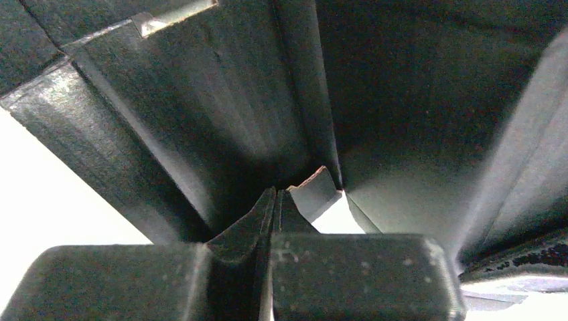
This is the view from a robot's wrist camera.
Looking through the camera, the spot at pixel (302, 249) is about 3 centimetres away.
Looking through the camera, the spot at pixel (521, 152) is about 7 centimetres away.
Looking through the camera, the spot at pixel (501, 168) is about 7 centimetres away.
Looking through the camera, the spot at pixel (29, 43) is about 8 centimetres away.
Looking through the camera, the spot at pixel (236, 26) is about 11 centimetres away.
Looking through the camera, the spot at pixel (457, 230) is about 10 centimetres away.
